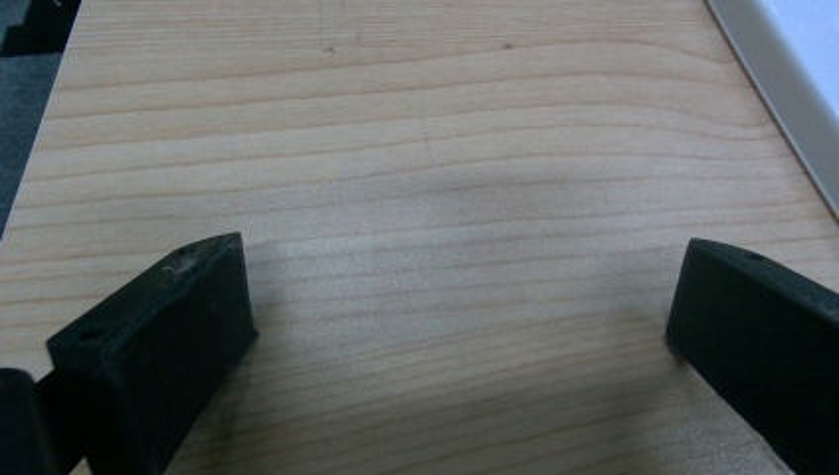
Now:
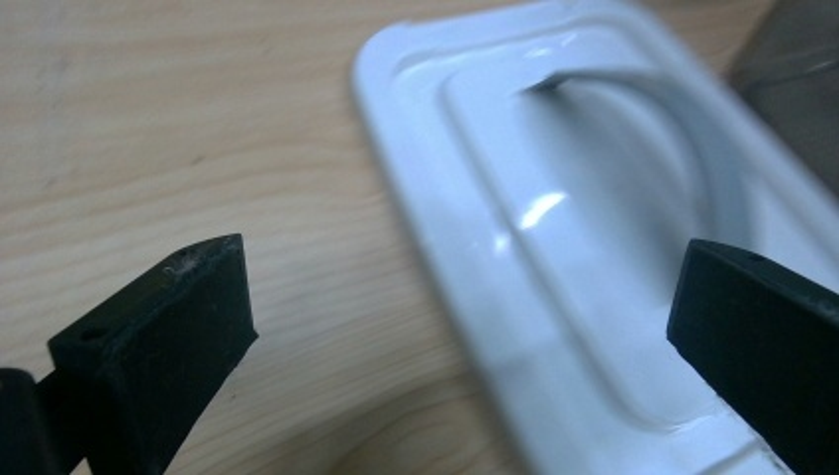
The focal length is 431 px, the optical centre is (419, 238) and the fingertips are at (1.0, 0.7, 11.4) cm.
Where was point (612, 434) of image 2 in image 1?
out of view
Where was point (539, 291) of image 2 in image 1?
out of view
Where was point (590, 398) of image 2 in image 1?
out of view
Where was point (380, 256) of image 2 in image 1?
[782, 211]
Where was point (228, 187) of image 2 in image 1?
[550, 85]
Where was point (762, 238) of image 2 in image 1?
out of view
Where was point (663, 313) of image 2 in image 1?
out of view
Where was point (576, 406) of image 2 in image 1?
out of view
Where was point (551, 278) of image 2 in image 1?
out of view
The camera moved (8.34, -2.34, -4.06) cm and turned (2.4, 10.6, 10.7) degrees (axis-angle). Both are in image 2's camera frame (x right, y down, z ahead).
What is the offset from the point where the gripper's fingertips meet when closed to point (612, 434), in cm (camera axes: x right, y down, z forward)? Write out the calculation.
Same point in image 1: out of view, so can't triangulate
Depth by eye: about 14.1 cm
Right of the camera = (x - centre x) * depth / focal length = (612 - 419) * 14.1 / 431 = 6.3 cm
Down from the camera = (y - centre y) * depth / focal length = (434 - 238) * 14.1 / 431 = 6.4 cm
From the fingertips = (right, down, depth) - fingertips = (6.3, 6.4, 14.1) - (1.0, 0.7, 11.4) = (5.3, 5.7, 2.7) cm
Between the fingers? no
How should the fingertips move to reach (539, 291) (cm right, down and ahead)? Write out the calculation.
Same point in image 1: out of view, so can't triangulate
Depth by eye: about 16.4 cm
Right of the camera = (x - centre x) * depth / focal length = (539 - 419) * 16.4 / 431 = 4.6 cm
Down from the camera = (y - centre y) * depth / focal length = (291 - 238) * 16.4 / 431 = 2.0 cm
From the fingertips = (right, down, depth) - fingertips = (4.6, 2.0, 16.4) - (1.0, 0.7, 11.4) = (3.6, 1.3, 5.0) cm
Between the fingers? no
